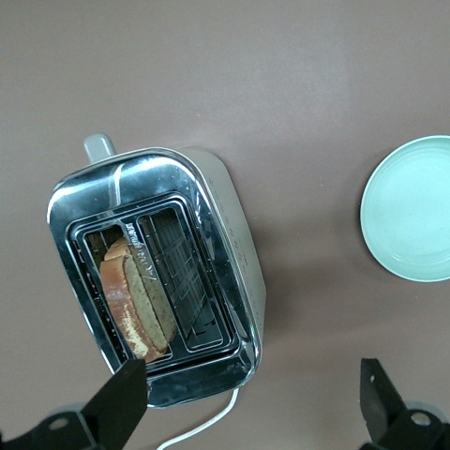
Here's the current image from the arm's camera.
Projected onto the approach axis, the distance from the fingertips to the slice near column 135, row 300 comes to 13.2 centimeters.
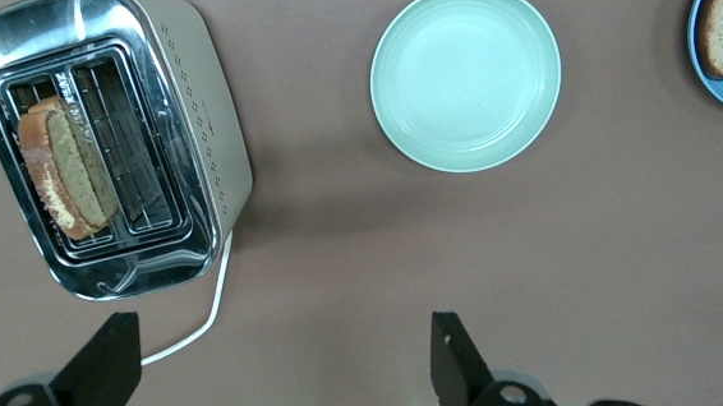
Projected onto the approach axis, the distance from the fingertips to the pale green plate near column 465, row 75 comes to 38.3 centimeters.
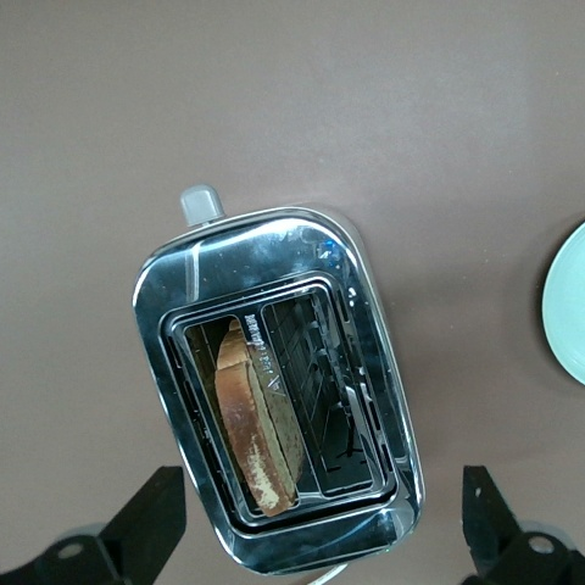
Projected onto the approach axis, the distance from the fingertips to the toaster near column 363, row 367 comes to 13.8 centimeters.
